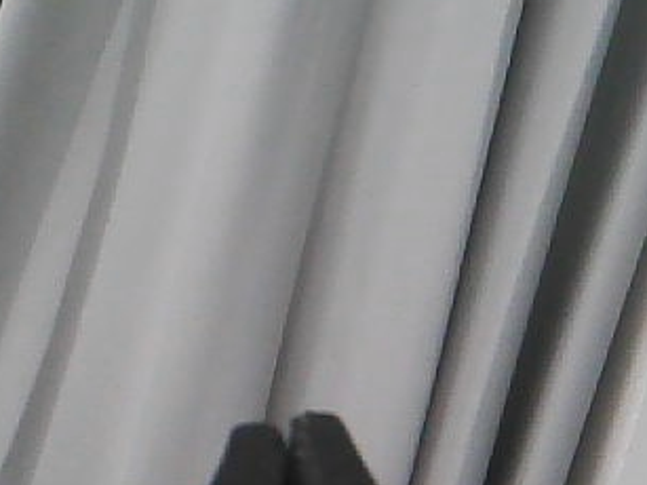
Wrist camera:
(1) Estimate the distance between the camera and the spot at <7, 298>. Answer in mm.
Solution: 764
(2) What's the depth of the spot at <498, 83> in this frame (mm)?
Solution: 720
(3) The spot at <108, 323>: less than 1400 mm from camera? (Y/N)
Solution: Y
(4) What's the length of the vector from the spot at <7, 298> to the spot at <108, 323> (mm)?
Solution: 76
